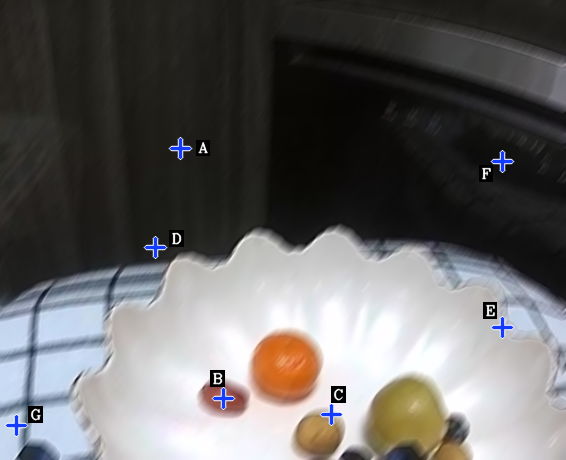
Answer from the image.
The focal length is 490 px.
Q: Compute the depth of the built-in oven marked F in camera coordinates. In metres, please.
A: 0.502 meters
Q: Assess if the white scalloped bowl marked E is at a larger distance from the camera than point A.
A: no
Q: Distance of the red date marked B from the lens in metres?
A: 0.285 meters
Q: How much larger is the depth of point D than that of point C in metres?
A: 0.330 meters
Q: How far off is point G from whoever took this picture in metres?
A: 0.262 meters
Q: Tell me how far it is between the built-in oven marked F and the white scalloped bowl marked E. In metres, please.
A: 0.259 meters
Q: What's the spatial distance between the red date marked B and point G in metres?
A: 0.140 meters
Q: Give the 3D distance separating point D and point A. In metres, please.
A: 0.135 meters
